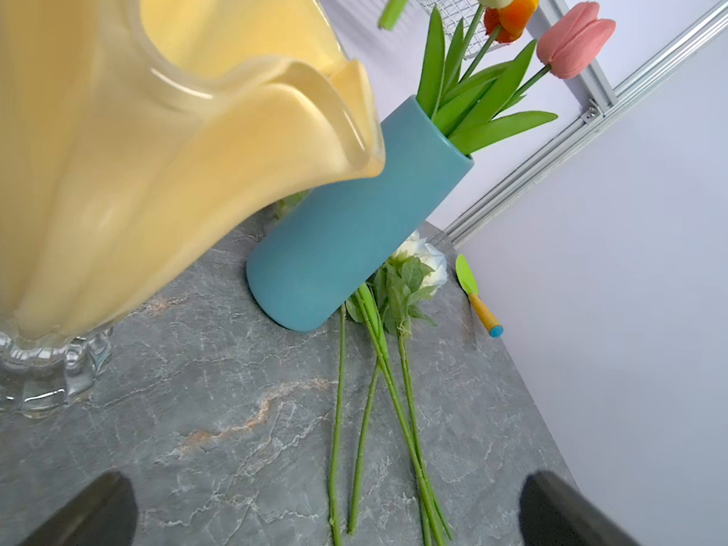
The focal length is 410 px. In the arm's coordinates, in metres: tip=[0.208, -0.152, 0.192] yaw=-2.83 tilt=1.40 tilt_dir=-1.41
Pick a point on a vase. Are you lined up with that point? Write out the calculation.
Vase: at (325, 248)
Spot straight below the gripper: below the image
Error right in the image ≈ 0.076 m
Error up in the image ≈ 0.231 m
Image right, in the arm's axes = (cos(yaw), sin(yaw)) = (cos(-2.83), sin(-2.83)) = (-0.952, -0.307)
Image up, in the arm's axes = (-sin(yaw), cos(yaw)) = (0.307, -0.952)
Move = error right × image right + error up × image up = 0.076 × (-0.952, -0.307) + 0.231 × (0.307, -0.952) = (-0.001, -0.243) m
Goal = tip + move = (0.208, -0.152) + (-0.001, -0.243) = (0.207, -0.395) m
Length of the move = √((-0.001)² + (-0.243)²) = 0.243 m
Lined up (within 0.02 m)? 0.243 ≥ 0.02, so no
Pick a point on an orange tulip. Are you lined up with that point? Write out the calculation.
Orange tulip: at (510, 17)
Spot straight below the gripper: below the image
Error right in the image ≈ 0.084 m
Error up in the image ≈ 0.302 m
Image right, in the arm's axes = (cos(yaw), sin(yaw)) = (cos(-2.83), sin(-2.83)) = (-0.952, -0.307)
Image up, in the arm's axes = (-sin(yaw), cos(yaw)) = (0.307, -0.952)
Move = error right × image right + error up × image up = 0.084 × (-0.952, -0.307) + 0.302 × (0.307, -0.952) = (0.013, -0.313) m
Goal = tip + move = (0.208, -0.152) + (0.013, -0.313) = (0.221, -0.465) m
Length of the move = √(0.013² + (-0.313)²) = 0.313 m
Lined up (within 0.02 m)? 0.313 ≥ 0.02, so no
